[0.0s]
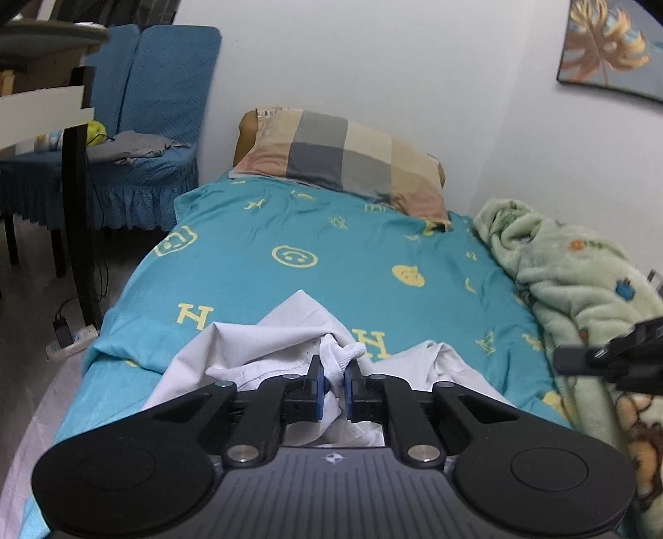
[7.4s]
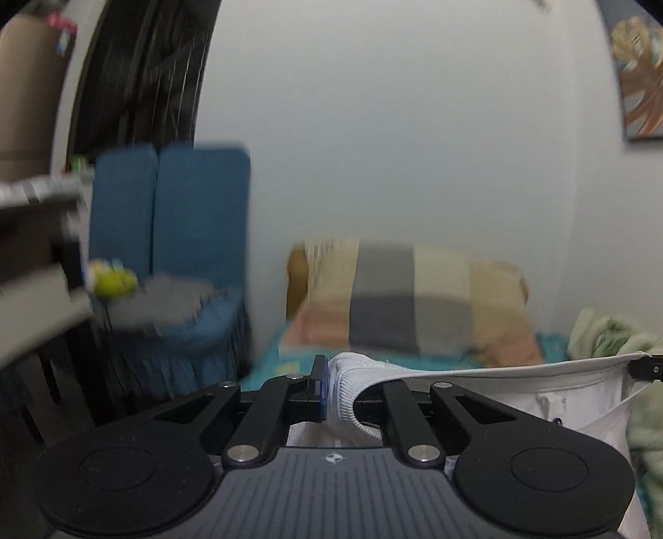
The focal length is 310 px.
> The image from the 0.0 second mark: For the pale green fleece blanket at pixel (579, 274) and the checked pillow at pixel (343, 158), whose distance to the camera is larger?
the checked pillow
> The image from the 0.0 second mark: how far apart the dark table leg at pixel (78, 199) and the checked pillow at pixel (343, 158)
79.7 centimetres
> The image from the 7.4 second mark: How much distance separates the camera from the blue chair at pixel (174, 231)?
101.2 centimetres
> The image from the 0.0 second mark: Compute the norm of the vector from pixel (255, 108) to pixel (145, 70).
52.8 centimetres
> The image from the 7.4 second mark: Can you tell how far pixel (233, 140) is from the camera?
101.1 centimetres
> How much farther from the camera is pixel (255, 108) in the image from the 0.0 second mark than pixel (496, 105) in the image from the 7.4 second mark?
19.4 centimetres
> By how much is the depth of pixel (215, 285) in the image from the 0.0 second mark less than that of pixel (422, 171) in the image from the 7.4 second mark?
59.9 centimetres
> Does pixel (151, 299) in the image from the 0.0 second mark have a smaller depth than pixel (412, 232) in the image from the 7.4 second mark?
yes
